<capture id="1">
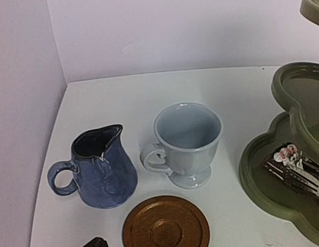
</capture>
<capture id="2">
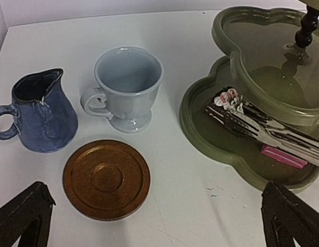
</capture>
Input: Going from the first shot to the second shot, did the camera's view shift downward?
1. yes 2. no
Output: 1
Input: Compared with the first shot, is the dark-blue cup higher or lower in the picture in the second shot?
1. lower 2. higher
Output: 2
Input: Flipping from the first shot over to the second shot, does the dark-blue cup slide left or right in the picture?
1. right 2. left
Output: 2
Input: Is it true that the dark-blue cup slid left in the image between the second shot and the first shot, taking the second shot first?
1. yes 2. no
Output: 2
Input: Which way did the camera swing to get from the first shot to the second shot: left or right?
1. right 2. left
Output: 1
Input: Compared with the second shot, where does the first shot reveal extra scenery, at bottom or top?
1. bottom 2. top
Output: 2
